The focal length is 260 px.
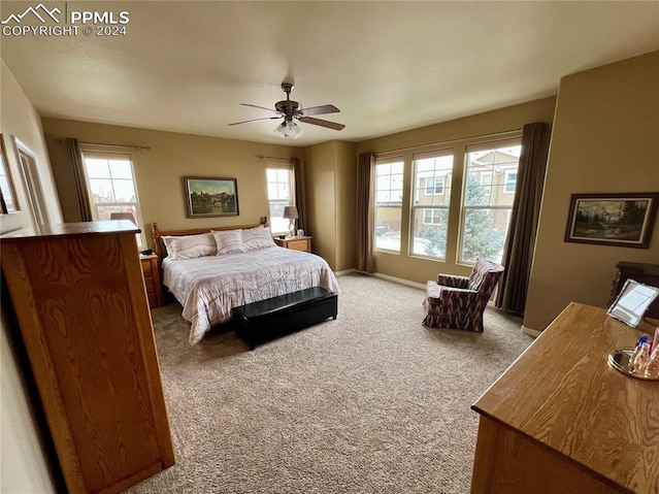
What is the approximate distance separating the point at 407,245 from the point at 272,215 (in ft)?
9.03

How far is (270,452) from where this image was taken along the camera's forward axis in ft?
5.27

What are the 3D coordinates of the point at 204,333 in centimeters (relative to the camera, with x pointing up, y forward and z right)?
(-95, 288, -137)

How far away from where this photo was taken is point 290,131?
105 inches

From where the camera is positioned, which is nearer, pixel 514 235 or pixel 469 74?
pixel 469 74

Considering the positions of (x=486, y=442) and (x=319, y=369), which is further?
(x=319, y=369)

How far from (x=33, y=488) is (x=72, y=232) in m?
1.01

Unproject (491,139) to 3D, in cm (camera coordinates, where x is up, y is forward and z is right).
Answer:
(141, 345, 214)

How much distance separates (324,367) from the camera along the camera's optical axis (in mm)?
2404

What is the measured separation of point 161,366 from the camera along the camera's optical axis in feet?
8.11

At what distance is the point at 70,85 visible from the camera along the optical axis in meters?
2.43

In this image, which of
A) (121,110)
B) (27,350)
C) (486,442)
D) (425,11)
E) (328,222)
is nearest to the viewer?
(486,442)

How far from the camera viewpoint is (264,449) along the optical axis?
5.34 feet

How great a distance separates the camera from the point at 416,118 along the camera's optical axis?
12.1ft

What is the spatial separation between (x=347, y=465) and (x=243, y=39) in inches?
111

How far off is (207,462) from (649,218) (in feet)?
12.4

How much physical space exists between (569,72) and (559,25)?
0.96m

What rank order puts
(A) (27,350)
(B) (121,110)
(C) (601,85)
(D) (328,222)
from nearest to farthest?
(A) (27,350)
(C) (601,85)
(B) (121,110)
(D) (328,222)

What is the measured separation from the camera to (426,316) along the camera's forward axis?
3159 millimetres

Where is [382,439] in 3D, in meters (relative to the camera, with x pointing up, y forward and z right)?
(-1.24, 1.68, 0.34)

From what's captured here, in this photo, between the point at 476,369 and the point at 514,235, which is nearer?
the point at 476,369

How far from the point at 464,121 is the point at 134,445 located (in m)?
4.69

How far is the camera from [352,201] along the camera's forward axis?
17.5 ft
